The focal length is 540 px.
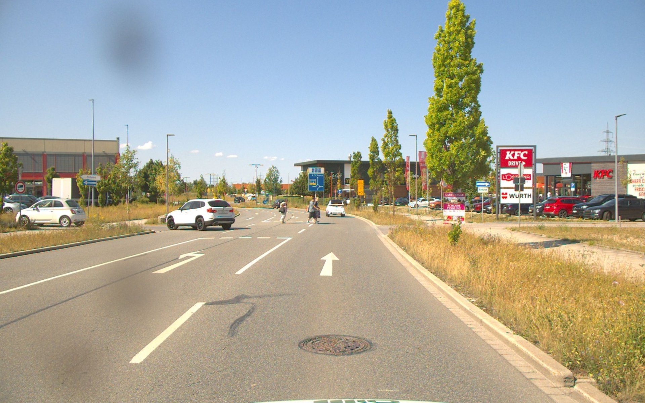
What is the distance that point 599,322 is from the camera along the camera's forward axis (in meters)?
6.08

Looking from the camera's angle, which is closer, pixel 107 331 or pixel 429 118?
pixel 107 331

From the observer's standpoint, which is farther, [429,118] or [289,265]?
[429,118]

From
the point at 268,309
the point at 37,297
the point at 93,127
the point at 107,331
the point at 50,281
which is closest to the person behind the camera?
the point at 107,331

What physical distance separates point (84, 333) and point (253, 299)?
2.62 metres

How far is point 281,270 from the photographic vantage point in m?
11.6

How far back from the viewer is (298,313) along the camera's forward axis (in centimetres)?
724

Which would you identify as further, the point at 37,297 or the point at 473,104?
the point at 473,104

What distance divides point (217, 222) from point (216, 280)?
17024mm

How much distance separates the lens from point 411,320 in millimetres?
6817

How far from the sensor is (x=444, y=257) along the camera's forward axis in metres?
11.1

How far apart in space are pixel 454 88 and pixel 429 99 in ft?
2.53

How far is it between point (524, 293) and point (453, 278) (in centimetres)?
258

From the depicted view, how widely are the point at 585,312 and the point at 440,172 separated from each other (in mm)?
9775

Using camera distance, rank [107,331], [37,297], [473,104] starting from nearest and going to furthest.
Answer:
[107,331]
[37,297]
[473,104]

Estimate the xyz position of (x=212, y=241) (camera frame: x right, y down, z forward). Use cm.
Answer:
(-411, 148, 1933)

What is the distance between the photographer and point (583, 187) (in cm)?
7382

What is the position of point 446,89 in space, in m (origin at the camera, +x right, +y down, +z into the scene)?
(3.31, -2.89, 15.09)

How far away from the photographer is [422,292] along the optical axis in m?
8.98

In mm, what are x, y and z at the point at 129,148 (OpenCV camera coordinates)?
(-16086, -3842, 43977)

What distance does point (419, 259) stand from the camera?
1306cm

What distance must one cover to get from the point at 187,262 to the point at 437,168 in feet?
23.6

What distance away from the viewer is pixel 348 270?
11.7 m
